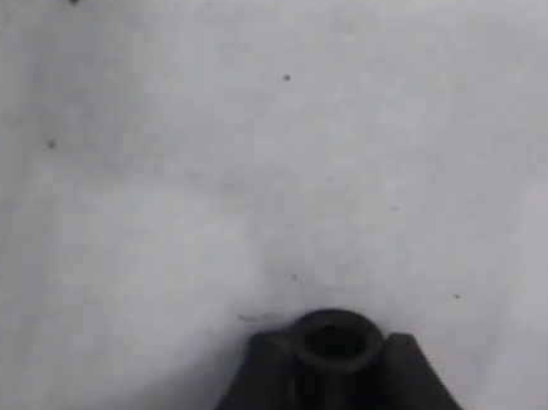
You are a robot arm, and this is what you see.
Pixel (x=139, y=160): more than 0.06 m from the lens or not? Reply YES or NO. YES
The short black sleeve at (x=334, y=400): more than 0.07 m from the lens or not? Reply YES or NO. YES
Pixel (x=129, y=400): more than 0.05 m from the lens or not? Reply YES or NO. YES
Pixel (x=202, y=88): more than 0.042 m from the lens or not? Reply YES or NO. YES
